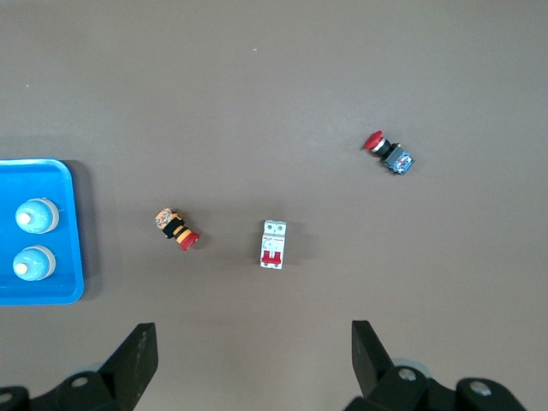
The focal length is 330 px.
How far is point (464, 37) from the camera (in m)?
0.533
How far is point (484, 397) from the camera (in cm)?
9.1
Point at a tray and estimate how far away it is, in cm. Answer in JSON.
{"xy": [37, 177], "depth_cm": 59.3}
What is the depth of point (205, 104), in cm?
56.7
